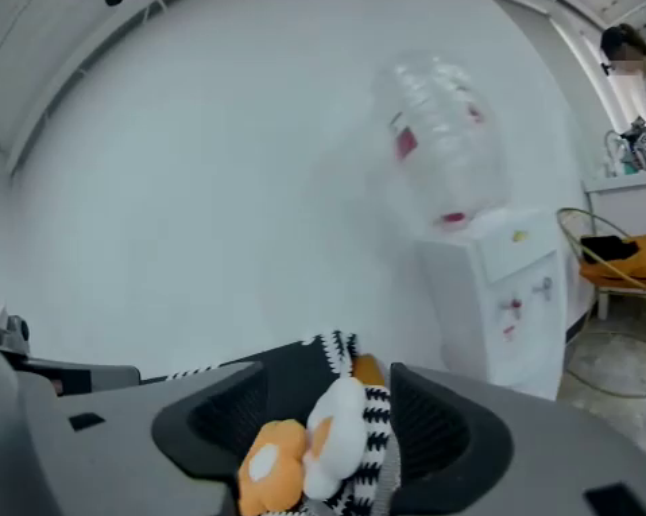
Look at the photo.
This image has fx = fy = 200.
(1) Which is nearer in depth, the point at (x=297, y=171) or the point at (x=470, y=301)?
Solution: The point at (x=470, y=301)
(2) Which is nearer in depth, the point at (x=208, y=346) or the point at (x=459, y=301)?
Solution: The point at (x=459, y=301)
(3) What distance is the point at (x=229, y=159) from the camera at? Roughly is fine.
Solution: 646 mm
